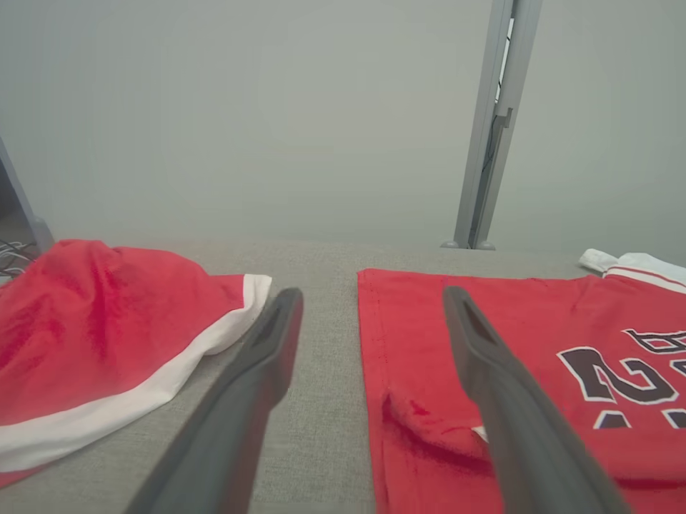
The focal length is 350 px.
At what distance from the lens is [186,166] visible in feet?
2.450

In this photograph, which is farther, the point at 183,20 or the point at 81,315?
the point at 183,20

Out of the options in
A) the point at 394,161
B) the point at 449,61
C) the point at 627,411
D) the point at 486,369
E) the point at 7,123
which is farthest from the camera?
the point at 7,123

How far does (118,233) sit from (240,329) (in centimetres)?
74.7

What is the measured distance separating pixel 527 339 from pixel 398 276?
123mm

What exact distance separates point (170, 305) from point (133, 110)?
0.612m

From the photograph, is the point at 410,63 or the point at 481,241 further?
the point at 481,241

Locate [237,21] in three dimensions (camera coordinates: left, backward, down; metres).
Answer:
(0.171, -0.602, -0.387)

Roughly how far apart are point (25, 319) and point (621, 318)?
448mm

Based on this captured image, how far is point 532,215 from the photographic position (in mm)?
679

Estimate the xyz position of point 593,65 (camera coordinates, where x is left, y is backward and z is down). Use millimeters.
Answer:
(-409, -538, -317)

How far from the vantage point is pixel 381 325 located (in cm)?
28.2

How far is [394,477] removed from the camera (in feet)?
0.582

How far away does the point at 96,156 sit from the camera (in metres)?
0.769

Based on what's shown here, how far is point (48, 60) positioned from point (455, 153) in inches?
30.26

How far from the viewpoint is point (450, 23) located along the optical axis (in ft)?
1.797

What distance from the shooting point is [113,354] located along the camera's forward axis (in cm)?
24.4

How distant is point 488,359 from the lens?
0.240ft

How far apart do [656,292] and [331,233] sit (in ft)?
1.865

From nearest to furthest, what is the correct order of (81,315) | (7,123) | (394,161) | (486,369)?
(486,369) → (81,315) → (394,161) → (7,123)

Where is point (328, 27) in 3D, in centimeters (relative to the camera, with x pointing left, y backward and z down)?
(2.3, -58.2, -37.1)

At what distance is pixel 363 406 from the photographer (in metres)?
0.220
